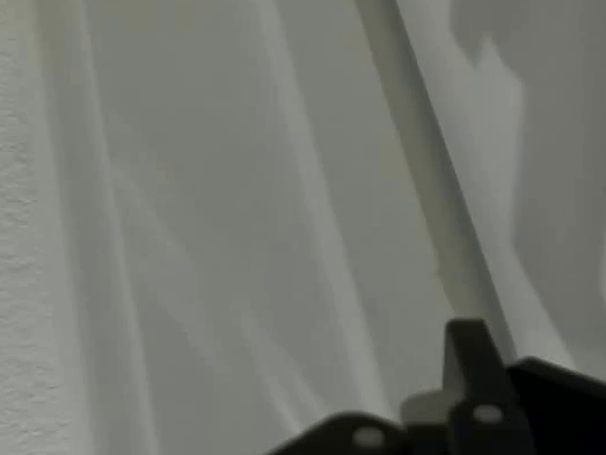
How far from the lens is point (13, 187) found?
1.164ft

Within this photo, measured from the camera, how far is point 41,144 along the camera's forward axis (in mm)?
364

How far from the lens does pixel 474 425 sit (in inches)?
4.81

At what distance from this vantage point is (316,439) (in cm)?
11.8

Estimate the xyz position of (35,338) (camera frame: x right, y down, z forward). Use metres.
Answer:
(-0.103, 0.043, 0.331)

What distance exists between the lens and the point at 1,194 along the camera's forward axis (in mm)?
352

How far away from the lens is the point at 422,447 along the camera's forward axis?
0.126m

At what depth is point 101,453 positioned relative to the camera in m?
0.318

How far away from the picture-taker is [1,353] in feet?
1.065

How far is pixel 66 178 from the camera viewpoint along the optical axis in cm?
35.5
